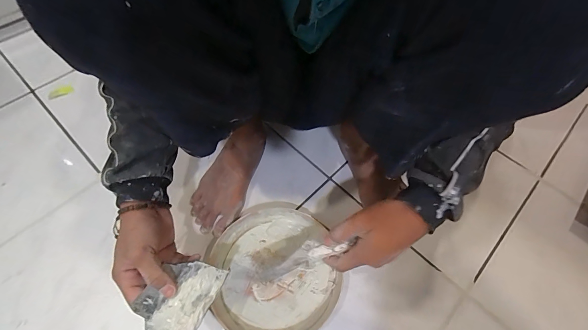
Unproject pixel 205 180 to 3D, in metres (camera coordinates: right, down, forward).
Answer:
(-0.161, 0.031, 0.546)

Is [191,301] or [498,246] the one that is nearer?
[191,301]

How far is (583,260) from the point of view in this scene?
47.9 centimetres

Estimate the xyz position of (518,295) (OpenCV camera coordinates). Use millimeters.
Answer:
(365, 212, 448)

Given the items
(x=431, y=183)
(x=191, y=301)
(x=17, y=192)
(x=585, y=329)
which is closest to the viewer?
(x=431, y=183)

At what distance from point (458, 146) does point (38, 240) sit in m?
0.658

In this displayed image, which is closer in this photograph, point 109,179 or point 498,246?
point 109,179

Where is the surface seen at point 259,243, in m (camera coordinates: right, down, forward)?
(-0.058, 0.136, 0.499)

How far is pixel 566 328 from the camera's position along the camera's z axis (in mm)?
425

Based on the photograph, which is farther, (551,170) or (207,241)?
(551,170)

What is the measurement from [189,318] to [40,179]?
1.417 ft

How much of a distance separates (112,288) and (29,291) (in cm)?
11.8

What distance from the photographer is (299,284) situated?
18.36 inches

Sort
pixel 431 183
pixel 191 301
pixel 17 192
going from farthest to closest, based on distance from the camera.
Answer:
pixel 17 192 > pixel 191 301 > pixel 431 183

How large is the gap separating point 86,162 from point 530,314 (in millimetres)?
819

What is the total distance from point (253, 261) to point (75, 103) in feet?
1.671

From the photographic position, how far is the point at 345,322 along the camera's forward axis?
44.4cm

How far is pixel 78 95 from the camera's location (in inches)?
25.75

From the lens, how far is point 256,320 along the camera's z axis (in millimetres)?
437

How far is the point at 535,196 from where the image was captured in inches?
21.18

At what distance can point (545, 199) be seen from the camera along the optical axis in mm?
534

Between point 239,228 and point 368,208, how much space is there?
0.239m

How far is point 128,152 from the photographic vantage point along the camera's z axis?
1.216ft
